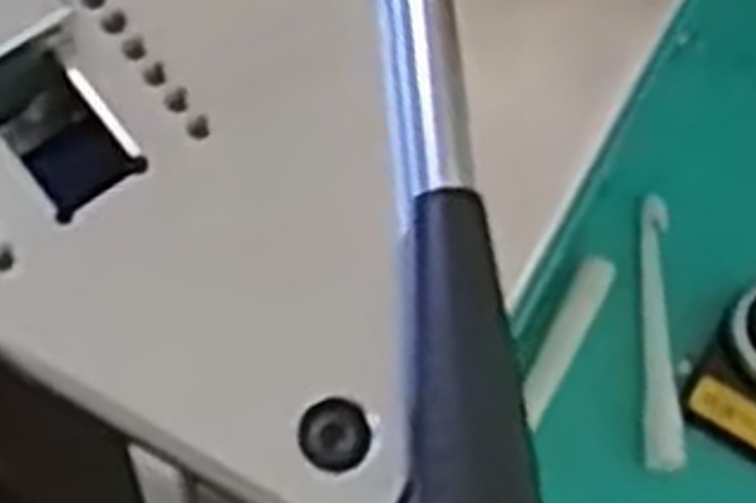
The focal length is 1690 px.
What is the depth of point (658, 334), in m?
0.434
